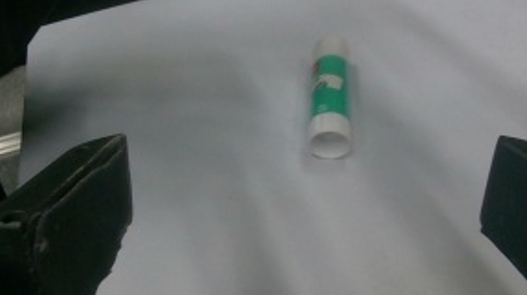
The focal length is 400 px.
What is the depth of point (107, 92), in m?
0.301
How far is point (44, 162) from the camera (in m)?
0.256
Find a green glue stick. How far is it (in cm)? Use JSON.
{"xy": [329, 120], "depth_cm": 22.5}
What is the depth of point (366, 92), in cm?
27.6
